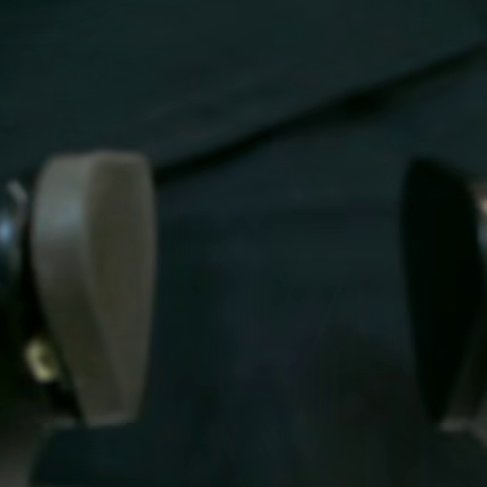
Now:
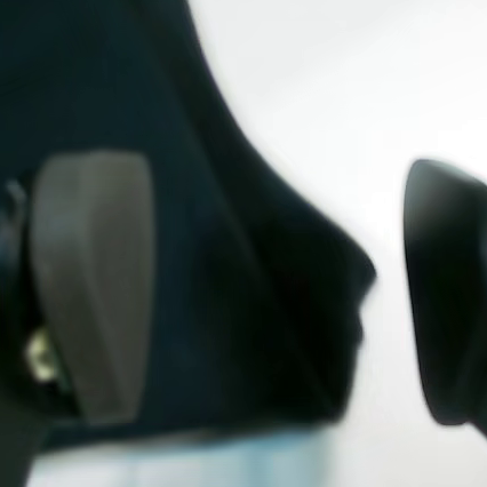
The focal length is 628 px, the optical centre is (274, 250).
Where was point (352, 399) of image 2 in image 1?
out of view
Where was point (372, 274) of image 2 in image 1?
out of view
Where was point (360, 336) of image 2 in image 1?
out of view
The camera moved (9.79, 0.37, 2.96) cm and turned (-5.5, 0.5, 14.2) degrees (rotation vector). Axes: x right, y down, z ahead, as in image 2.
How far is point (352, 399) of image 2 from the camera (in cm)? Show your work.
Match in image 1: out of view, so can't triangulate
Depth by eye ~ 14.8 cm
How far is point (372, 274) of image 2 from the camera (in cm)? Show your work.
Match in image 1: out of view, so can't triangulate
Depth by eye ~ 14.9 cm
